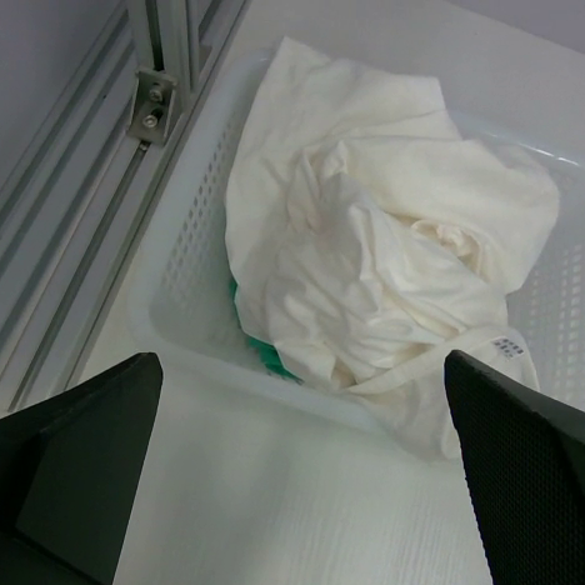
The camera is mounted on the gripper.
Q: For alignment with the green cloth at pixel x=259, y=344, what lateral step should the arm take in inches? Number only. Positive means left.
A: 1.2
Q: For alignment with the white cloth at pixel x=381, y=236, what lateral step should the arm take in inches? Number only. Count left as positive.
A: -1.9
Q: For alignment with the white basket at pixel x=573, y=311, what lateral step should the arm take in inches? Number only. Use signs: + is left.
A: -8.8
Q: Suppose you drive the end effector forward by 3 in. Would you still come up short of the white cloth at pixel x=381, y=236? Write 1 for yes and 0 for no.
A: 1
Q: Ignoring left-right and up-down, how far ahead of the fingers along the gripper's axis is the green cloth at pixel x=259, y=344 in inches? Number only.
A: 5.9
